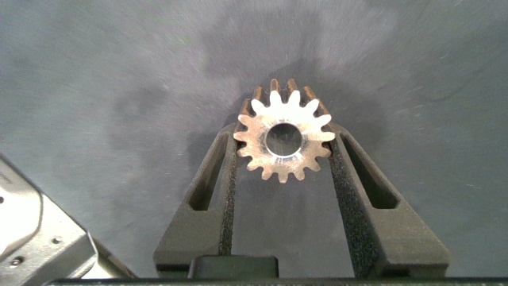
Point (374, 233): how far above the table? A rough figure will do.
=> Relative to the table, the height of point (374, 233) is 9 centimetres.
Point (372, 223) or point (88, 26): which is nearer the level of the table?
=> Of point (372, 223) and point (88, 26), point (88, 26) is lower.
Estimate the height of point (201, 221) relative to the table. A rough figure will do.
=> Measured up from the table, point (201, 221) is at 9 centimetres.
